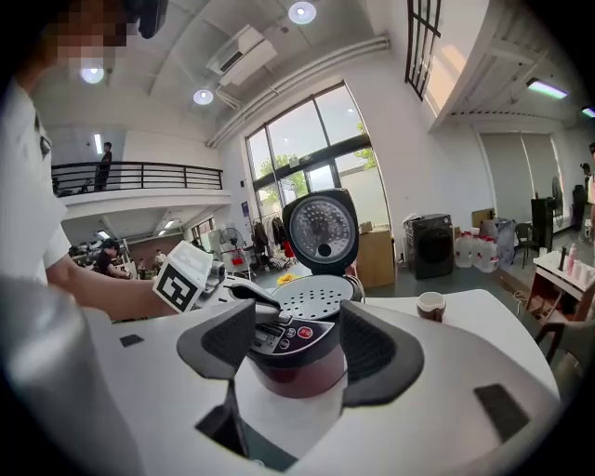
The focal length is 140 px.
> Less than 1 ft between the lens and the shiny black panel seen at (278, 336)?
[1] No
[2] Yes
2
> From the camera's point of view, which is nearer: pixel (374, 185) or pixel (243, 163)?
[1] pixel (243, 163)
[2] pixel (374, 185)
2
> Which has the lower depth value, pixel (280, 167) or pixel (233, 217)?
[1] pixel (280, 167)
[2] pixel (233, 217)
1
